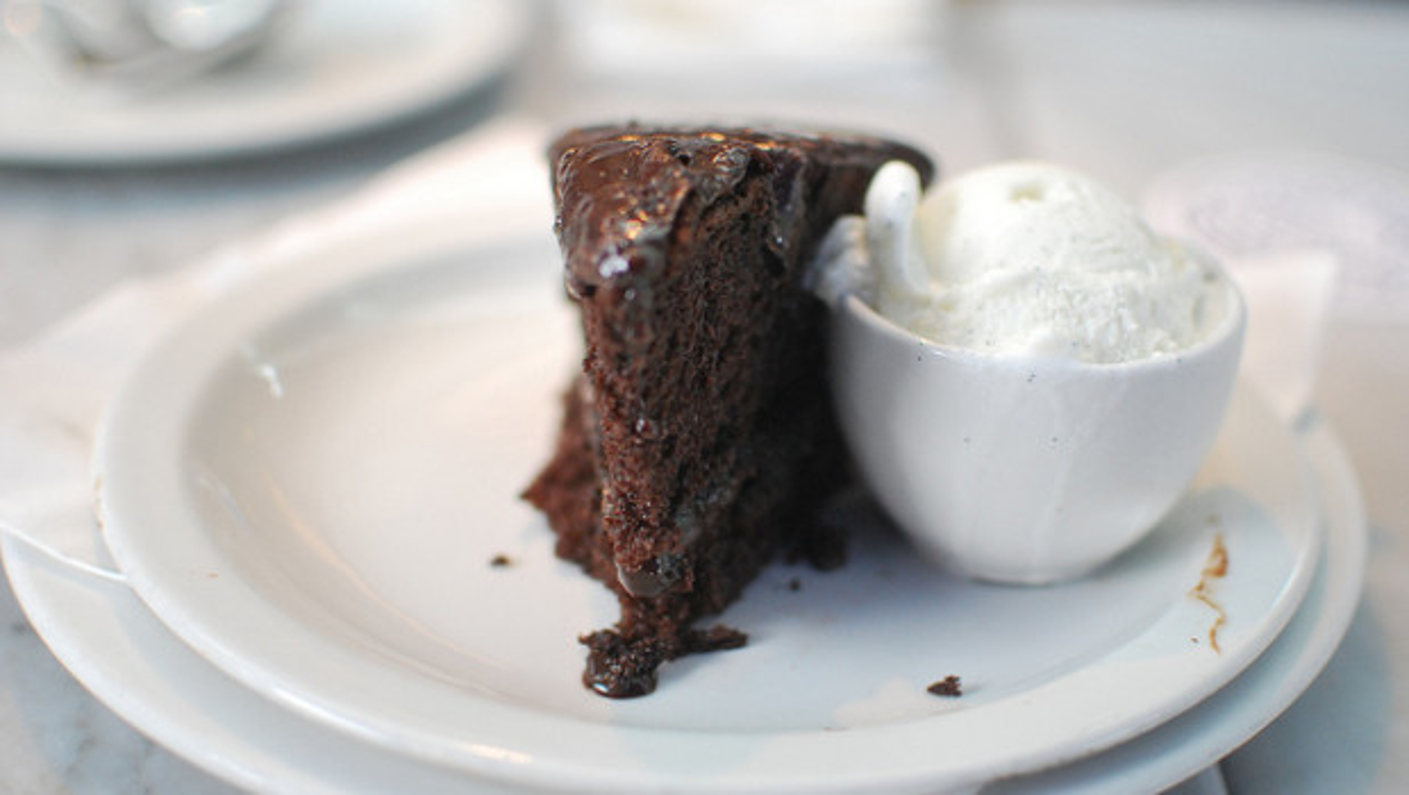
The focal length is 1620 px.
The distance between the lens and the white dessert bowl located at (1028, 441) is 29.9 centimeters.
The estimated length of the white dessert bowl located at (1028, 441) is 6.9 centimeters.
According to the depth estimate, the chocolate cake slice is 30.2 centimeters from the camera.
